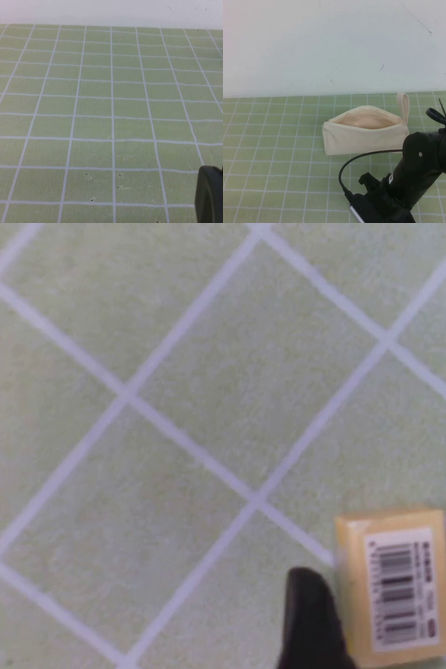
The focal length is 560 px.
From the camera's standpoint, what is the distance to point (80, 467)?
132 mm

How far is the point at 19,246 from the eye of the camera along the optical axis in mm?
130

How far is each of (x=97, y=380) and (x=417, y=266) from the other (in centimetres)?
8.3

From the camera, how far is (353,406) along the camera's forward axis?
141 millimetres

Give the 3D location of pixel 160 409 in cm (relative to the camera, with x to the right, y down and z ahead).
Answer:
(-1.5, -0.9, 13.5)

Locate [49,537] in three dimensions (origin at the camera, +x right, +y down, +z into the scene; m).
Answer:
(-0.041, 0.022, 0.132)

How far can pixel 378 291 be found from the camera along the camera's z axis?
0.464 ft

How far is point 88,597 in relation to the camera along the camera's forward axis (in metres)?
0.13

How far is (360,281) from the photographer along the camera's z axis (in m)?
0.14

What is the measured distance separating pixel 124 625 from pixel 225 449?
4.9cm

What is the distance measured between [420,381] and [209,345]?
53 mm

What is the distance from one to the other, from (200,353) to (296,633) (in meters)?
0.07

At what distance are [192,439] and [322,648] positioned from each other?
0.212ft

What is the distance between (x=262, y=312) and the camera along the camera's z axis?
0.452 ft

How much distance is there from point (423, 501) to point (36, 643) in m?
0.10

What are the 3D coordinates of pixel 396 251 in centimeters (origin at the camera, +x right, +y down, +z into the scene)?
(4.2, -4.7, 14.2)

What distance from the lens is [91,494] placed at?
133 millimetres

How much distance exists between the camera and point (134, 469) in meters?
0.13
